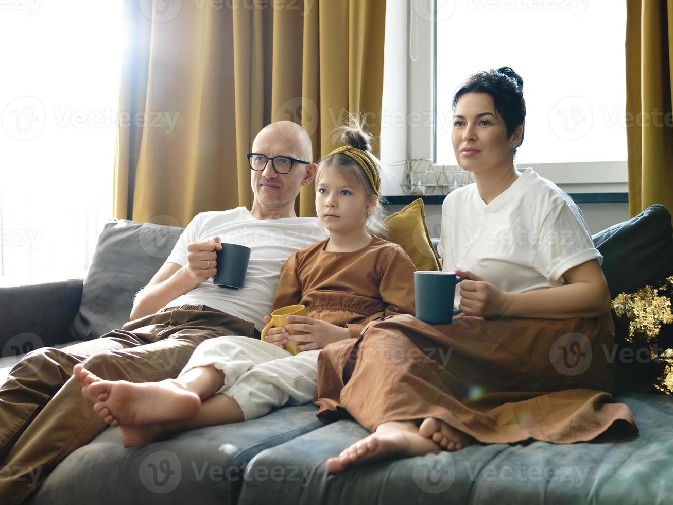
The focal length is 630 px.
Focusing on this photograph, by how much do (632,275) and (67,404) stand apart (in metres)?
1.34

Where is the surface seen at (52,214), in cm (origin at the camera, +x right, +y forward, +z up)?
(-138, 305, 18)

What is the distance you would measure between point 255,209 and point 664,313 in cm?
122

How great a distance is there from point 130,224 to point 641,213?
175cm

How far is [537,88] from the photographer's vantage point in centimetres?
250

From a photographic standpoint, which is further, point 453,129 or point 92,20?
point 92,20

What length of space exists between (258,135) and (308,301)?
628 millimetres

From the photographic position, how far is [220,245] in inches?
65.4

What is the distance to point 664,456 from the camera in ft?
3.32

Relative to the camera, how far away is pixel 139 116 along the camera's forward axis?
2.91m

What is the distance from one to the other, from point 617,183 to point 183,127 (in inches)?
72.0

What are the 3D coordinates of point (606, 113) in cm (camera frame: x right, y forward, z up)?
(101, 235, 52)

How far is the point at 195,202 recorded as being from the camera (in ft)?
9.05

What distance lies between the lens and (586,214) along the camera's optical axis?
219 centimetres

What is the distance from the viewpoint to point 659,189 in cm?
189

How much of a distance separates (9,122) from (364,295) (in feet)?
7.11

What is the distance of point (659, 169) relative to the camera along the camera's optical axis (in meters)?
1.88

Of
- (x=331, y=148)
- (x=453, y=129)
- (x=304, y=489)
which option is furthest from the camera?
(x=331, y=148)

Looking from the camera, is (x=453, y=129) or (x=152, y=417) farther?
(x=453, y=129)

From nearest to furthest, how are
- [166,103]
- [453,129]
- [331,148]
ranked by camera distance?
[453,129] < [331,148] < [166,103]

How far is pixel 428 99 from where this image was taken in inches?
104

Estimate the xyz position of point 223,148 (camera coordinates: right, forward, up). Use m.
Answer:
(-0.50, 2.78, 0.46)

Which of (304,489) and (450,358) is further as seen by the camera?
(450,358)
